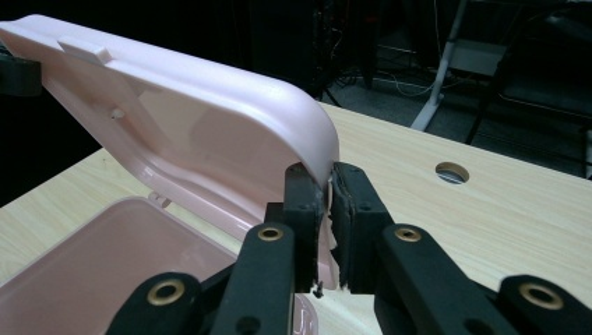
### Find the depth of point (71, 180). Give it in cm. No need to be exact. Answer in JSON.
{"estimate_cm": 49}

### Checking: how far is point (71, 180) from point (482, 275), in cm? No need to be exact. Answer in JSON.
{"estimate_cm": 60}

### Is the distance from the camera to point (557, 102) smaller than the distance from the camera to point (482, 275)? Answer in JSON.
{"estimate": false}

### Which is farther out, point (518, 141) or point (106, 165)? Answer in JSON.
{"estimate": "point (518, 141)"}

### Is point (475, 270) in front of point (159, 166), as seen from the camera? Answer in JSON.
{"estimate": false}

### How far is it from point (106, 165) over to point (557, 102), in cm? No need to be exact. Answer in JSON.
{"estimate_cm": 131}

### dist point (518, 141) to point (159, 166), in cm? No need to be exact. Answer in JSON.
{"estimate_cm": 174}

